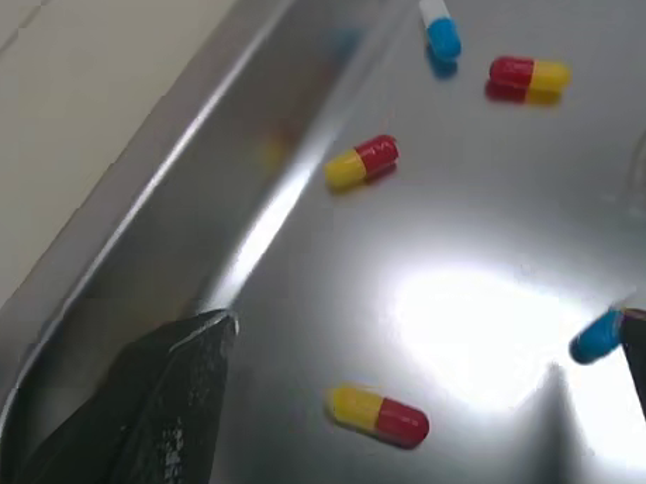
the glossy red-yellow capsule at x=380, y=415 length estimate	0.021 m.
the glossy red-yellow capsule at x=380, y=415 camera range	0.108 m.
